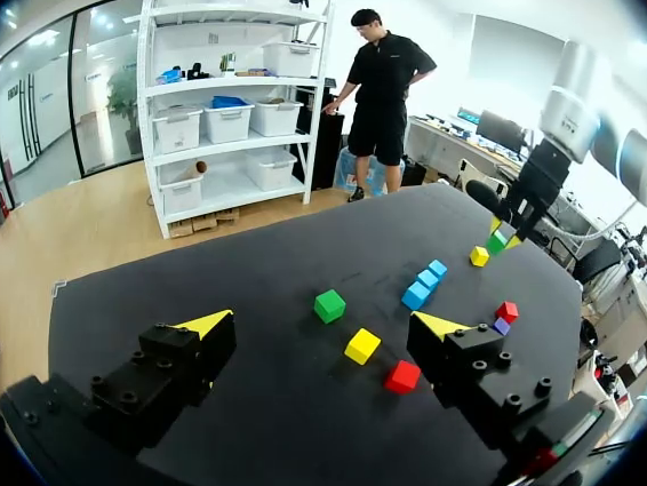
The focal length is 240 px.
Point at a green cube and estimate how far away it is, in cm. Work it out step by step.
Pixel: (328, 304)
Edge pixels: (316, 312), (342, 300)
Apparent size = sqrt((342 - 316)**2 + (312 - 300)**2) = 29 px
Physical size ~ 3.8 cm
Depth = focal length * physical size / apparent size = 240 * 3.8 / 29 = 31.4 cm
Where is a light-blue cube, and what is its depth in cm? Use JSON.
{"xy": [417, 293], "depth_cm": 33.4}
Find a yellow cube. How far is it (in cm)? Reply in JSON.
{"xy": [361, 347], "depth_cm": 25.7}
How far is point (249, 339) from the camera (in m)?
0.272
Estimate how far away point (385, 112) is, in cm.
140.9
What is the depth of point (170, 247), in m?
1.300
